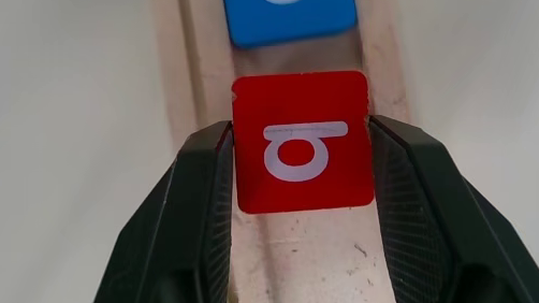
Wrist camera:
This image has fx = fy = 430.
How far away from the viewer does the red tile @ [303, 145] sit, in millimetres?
Roughly 96mm from the viewpoint.

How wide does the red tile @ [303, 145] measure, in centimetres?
Somewhere near 3.0cm.

